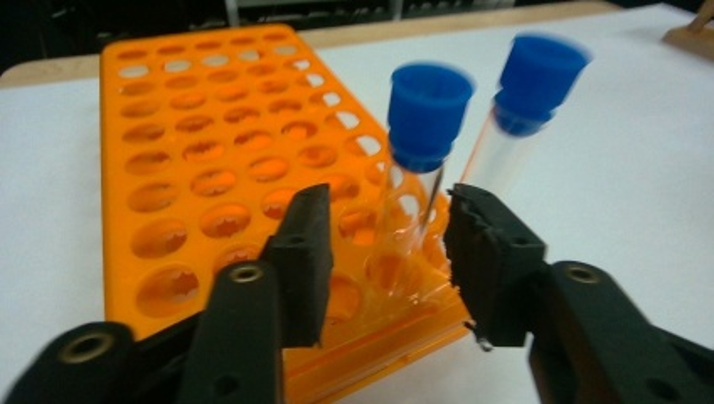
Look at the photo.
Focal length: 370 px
object width the blue cap at (431, 90): 0.6 inches
